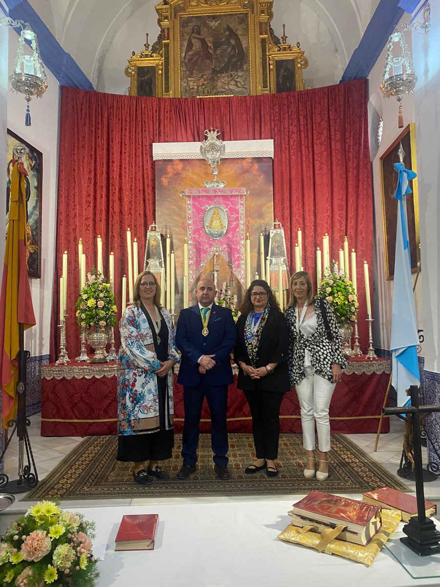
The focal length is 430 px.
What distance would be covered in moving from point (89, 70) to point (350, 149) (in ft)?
15.3

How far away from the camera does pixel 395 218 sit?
5684 millimetres

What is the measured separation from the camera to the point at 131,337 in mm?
3422

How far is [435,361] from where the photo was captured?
143 inches

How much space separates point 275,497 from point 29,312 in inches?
94.2

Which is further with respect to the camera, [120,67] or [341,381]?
[120,67]

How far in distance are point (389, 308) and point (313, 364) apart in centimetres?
288

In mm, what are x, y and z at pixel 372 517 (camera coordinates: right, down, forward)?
(482, 705, 1370)

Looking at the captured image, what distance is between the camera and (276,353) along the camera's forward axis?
3.52 m

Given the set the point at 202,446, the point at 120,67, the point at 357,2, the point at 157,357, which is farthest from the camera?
the point at 120,67

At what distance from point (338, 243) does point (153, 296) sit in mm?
3968

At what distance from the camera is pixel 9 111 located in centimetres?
536

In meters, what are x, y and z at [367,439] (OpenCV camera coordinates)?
(1.57, 1.55, 4.62)

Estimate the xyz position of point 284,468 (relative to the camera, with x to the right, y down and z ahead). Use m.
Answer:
(0.56, 1.52, 3.77)

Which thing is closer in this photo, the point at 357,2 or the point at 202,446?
the point at 202,446

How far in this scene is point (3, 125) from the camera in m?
3.59

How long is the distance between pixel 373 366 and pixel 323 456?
1.60 m

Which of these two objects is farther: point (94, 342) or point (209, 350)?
point (94, 342)

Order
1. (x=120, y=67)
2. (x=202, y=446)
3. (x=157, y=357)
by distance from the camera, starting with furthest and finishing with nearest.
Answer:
1. (x=120, y=67)
2. (x=202, y=446)
3. (x=157, y=357)

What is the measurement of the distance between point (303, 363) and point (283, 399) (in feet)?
4.79

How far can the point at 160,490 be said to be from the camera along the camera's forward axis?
10.9ft

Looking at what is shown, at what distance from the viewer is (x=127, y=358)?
3434 millimetres

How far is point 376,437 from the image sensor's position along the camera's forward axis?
457cm
